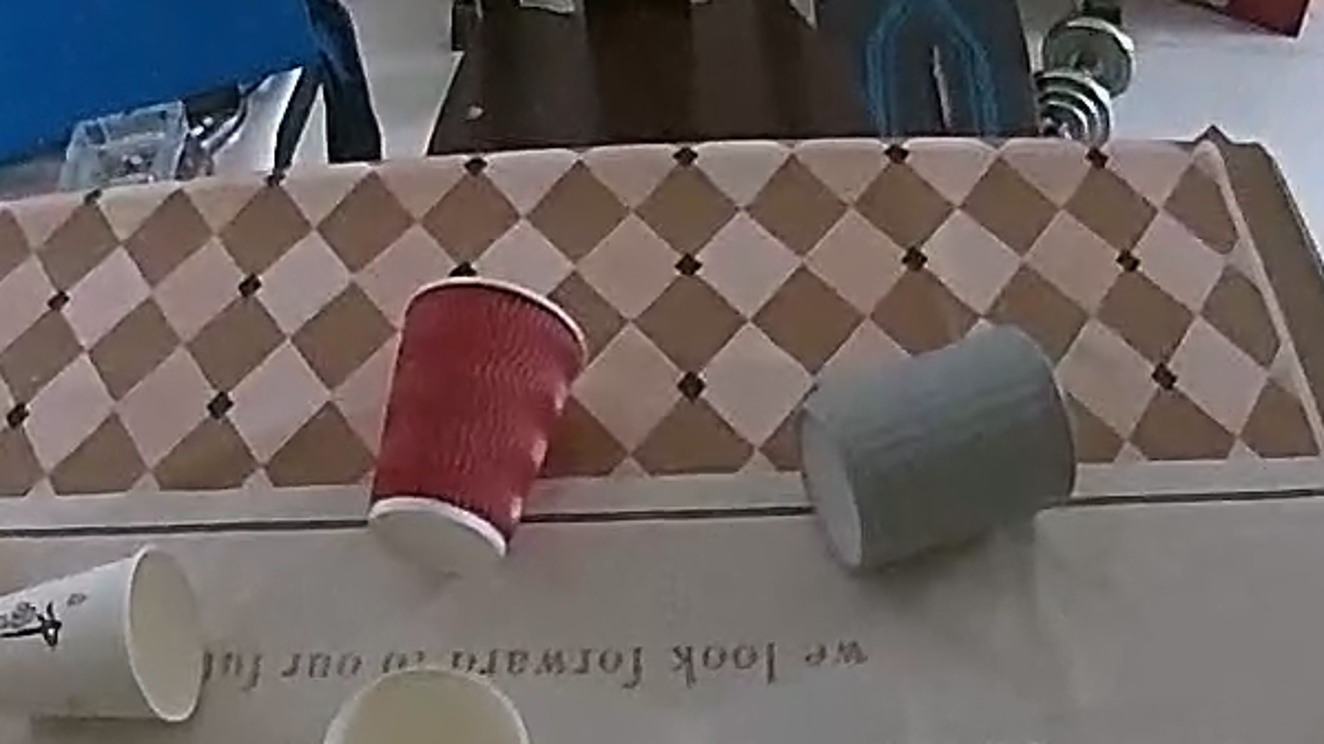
Q: From the camera's view, which of the two is not the leftmost: the grey cup near (924, 452) or the red cup near (481, 384)?
A: The grey cup.
Q: If a robot used the printed white cup near (100, 643)'s position as its estimate of where the red cup near (481, 384) is, which way would that estimate be off in the image, right or left?
A: Left.
Q: If someone who confuses left with right were asked to point at the object on the right here, which would they point at, the grey cup near (924, 452) or the printed white cup near (100, 643)?
A: The printed white cup.
